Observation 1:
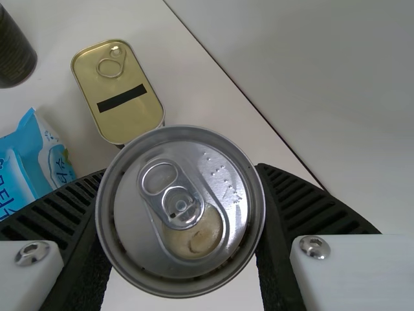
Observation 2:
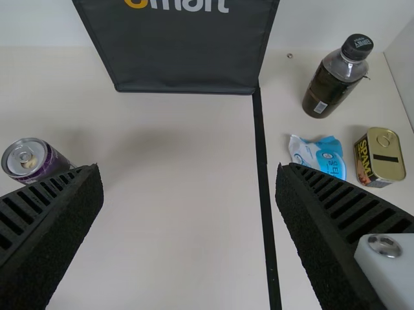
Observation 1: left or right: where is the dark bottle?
left
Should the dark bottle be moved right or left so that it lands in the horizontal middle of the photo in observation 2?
left
